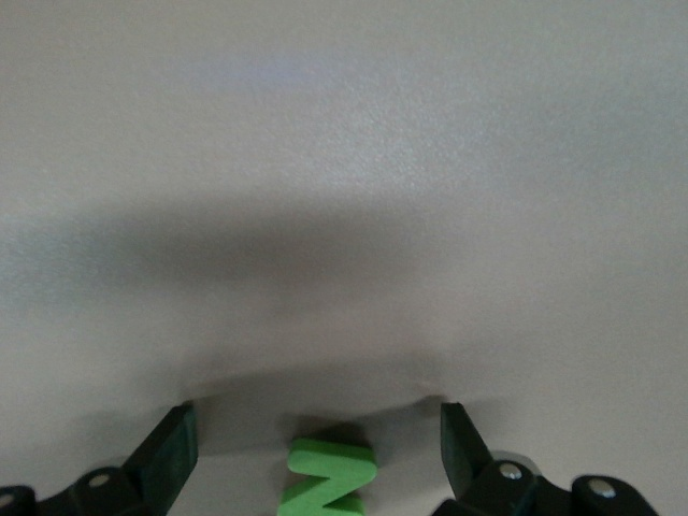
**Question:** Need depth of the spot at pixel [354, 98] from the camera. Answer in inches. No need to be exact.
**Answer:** 5 inches

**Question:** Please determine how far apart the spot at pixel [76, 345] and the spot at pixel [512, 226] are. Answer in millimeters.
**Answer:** 155 millimeters

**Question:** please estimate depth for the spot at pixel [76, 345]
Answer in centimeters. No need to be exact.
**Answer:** 14 centimeters

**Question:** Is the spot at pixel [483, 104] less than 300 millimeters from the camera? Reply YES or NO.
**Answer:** YES

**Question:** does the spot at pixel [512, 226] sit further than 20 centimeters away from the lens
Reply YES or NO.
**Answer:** NO

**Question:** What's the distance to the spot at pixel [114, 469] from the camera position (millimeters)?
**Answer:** 108 millimeters

